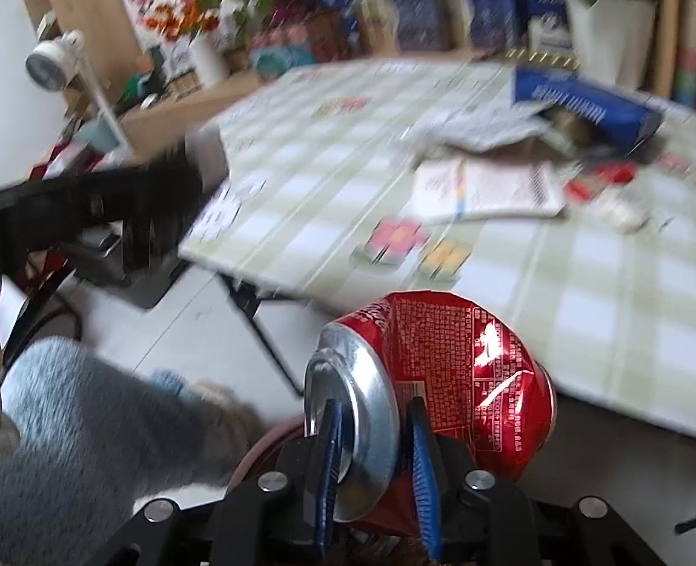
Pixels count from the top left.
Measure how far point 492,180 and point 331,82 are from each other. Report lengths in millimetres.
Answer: I get 460mm.
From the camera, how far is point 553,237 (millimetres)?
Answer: Approximately 229mm.
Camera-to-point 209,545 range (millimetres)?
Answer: That's 60mm.
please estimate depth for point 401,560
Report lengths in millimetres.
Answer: 374mm.
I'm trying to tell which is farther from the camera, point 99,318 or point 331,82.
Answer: I'd go with point 99,318.
